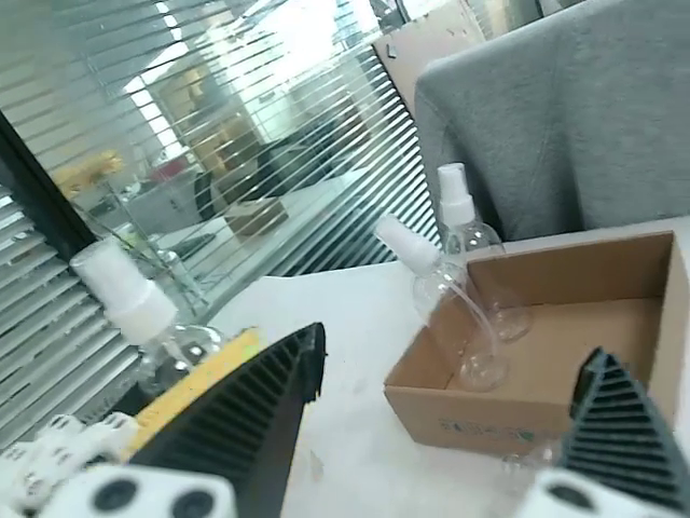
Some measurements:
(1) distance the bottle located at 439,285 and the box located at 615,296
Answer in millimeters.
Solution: 137 millimeters
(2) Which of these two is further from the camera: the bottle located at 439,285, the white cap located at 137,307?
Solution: the bottle
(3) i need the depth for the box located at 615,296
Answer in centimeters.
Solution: 35.3 centimeters
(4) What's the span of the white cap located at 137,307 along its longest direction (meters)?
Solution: 0.042 meters
